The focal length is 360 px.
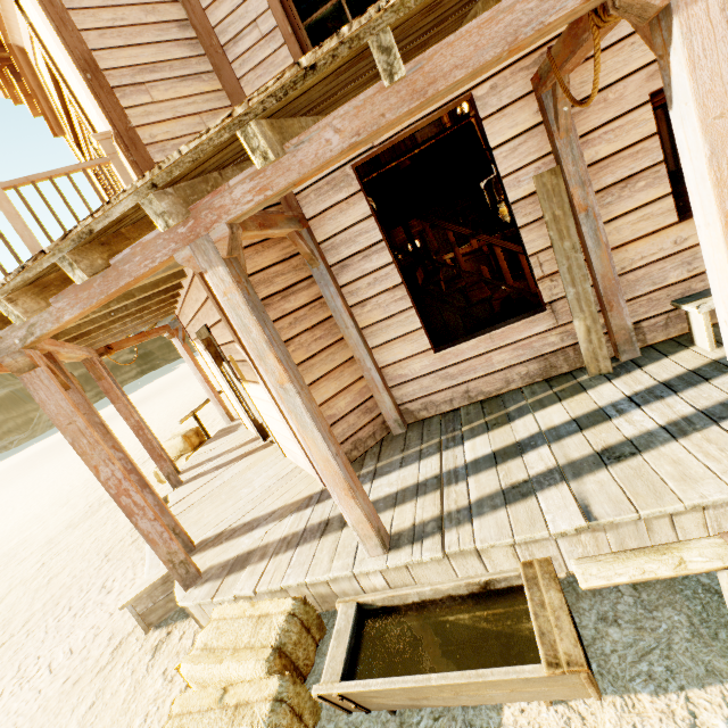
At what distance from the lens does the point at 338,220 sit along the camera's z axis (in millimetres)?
3941

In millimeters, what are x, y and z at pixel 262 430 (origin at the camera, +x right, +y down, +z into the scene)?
(-1840, 1203, 6578)

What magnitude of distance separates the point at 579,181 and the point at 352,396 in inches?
123

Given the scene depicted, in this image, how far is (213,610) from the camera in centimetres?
320

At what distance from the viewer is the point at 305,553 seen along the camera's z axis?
10.8 ft

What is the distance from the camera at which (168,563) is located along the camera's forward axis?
3.50 meters

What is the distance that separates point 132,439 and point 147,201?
18184 mm

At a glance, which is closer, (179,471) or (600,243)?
(600,243)

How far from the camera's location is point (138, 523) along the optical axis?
3.37 metres

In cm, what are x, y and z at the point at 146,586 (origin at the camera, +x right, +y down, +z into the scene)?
(-238, 243, 397)

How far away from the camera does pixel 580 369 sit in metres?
3.98

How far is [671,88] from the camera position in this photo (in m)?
1.68

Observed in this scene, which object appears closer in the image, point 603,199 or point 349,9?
point 603,199

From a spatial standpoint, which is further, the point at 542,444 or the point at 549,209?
the point at 549,209

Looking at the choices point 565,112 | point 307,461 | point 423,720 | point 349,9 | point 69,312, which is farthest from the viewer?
point 349,9

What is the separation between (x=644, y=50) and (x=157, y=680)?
272 inches

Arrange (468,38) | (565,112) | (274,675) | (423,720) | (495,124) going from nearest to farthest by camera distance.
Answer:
(468,38) → (423,720) → (274,675) → (565,112) → (495,124)

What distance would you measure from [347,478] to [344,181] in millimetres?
2963

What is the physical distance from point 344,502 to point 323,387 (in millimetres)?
1703

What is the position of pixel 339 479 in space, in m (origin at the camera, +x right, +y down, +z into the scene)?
(-0.18, 0.85, 2.67)

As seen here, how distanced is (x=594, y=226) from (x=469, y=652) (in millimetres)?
3572

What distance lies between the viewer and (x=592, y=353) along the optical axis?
144 inches

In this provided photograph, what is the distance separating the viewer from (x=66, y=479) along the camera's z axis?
1520cm
